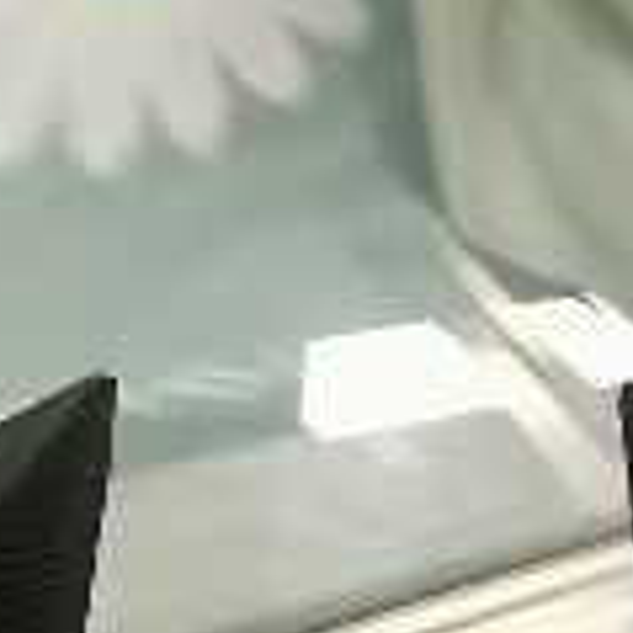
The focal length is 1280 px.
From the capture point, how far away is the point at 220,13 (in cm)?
24.6

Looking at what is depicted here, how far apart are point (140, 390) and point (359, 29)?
0.09 metres

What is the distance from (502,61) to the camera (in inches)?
10.97

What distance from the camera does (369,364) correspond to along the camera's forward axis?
0.964 ft

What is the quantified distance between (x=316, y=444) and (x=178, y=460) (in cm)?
3.3

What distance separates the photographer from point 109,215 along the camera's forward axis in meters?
0.25

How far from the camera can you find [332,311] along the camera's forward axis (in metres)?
0.28

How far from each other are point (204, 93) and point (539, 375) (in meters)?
0.12

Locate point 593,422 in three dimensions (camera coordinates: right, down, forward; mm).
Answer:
(72, 28, 330)

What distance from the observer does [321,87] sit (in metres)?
0.26

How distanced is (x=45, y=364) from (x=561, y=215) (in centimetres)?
12.5

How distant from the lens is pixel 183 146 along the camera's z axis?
254mm

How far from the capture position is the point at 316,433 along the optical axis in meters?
0.29

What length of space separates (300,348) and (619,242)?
0.09 meters

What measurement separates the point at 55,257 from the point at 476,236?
3.82 inches

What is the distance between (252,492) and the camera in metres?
0.29

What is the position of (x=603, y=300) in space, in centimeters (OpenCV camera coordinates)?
(7.2, -0.4, 31.7)

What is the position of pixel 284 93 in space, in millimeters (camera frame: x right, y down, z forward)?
(-7, -45, 258)
